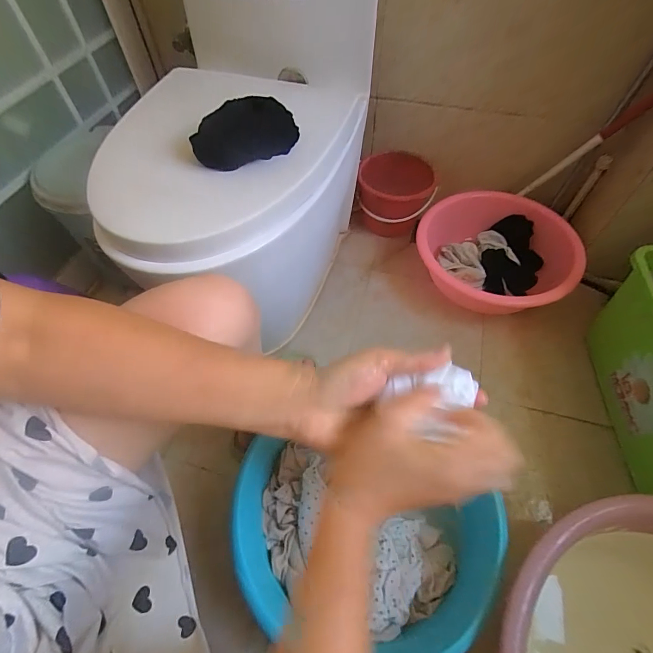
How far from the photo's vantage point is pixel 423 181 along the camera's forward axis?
36.05 inches

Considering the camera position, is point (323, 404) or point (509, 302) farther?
point (509, 302)

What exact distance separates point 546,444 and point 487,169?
719 millimetres

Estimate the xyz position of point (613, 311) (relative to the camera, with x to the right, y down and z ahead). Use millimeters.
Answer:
(607, -32, 765)

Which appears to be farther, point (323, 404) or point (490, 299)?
point (490, 299)

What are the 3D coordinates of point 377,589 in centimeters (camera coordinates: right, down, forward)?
(7.2, 37.2, 51.2)

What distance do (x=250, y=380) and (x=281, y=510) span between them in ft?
1.441

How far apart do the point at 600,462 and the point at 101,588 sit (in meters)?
0.869

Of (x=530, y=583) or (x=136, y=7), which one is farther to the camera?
(x=136, y=7)

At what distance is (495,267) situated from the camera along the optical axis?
0.917 metres

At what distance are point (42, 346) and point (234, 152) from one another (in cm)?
39.1

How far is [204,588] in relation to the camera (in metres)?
0.637

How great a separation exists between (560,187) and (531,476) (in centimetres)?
72.6

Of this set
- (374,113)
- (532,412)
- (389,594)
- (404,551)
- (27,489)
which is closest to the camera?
(27,489)

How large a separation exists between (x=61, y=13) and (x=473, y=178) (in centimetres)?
107.2

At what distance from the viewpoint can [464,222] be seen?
3.290 feet

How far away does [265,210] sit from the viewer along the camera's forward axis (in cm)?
48.5

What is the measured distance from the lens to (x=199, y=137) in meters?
0.515

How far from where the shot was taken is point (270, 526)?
60.2cm

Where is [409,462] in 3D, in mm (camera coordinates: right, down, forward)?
(53, 87, 231)

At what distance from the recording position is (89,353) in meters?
0.249

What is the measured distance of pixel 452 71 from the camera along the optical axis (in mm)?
858

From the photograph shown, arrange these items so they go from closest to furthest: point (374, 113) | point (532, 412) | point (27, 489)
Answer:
point (27, 489) < point (532, 412) < point (374, 113)
